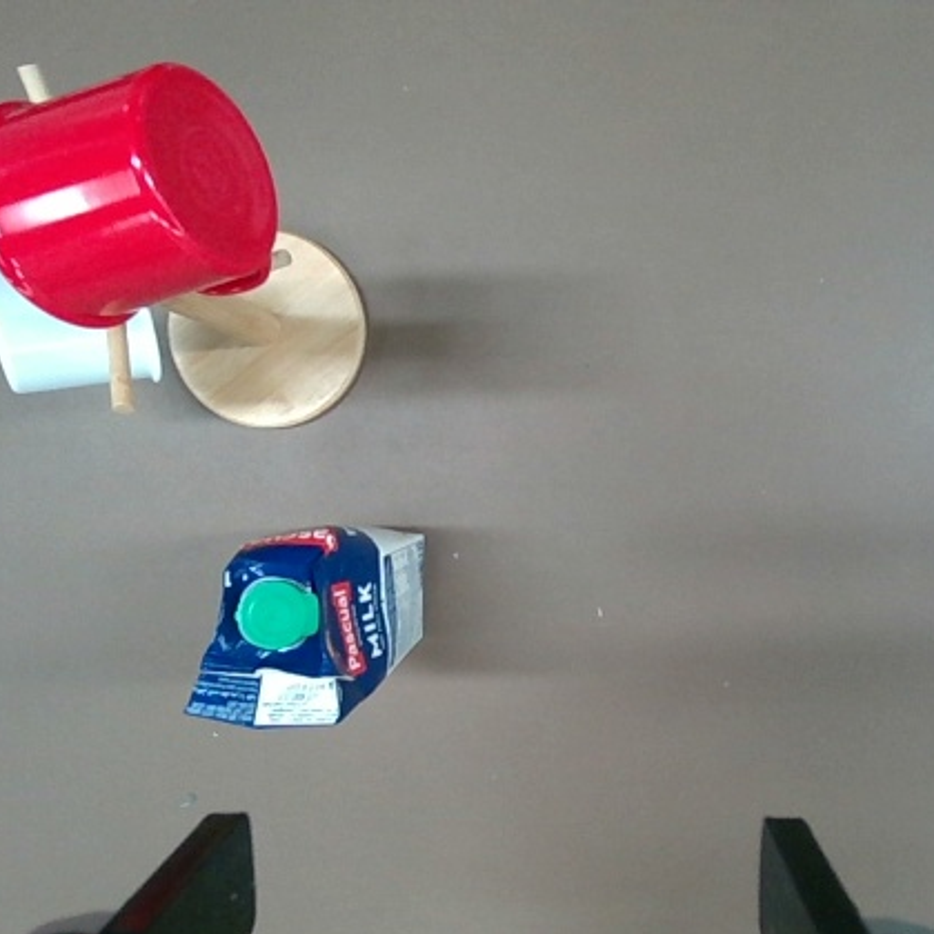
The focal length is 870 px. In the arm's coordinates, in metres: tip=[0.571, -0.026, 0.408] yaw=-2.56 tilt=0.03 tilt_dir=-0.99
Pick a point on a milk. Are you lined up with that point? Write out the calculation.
Milk: pixel (307, 632)
Where the gripper would land: (546, 598)
Offset right in the picture: about -0.103 m
Offset up in the picture: about 0.011 m, ignoring height (the point only appears below the landing spot because of the viewpoint)
Picture right, in the arm's axes = (cos(yaw), sin(yaw)) = (cos(-2.56), sin(-2.56)) = (-0.836, -0.549)
Picture up, in the arm's axes = (-sin(yaw), cos(yaw)) = (0.549, -0.836)
Move = offset right * picture right + offset up * picture up = -0.103 * (-0.836, -0.549) + 0.011 * (0.549, -0.836) = (0.092, 0.047) m
New position = tip + move = (0.571, -0.026) + (0.092, 0.047) = (0.663, 0.021) m
Length of the move = sqrt(0.092^2 + 0.047^2) = 0.103 m
Lined up (within 0.02 m)? 0.103 >= 0.02, so no
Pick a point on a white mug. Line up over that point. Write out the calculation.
White mug: pixel (36, 348)
Where the gripper would land: (546, 598)
Offset right in the picture: about -0.232 m
Offset up in the picture: about 0.143 m
Picture right, in the arm's axes = (cos(yaw), sin(yaw)) = (cos(-2.56), sin(-2.56)) = (-0.836, -0.549)
Picture up, in the arm's axes = (-sin(yaw), cos(yaw)) = (0.549, -0.836)
Move = offset right * picture right + offset up * picture up = -0.232 * (-0.836, -0.549) + 0.143 * (0.549, -0.836) = (0.272, 0.008) m
New position = tip + move = (0.571, -0.026) + (0.272, 0.008) = (0.843, -0.018) m
Length of the move = sqrt(0.272^2 + 0.008^2) = 0.272 m
Lined up already (within 0.02 m)? 0.272 >= 0.02, so no
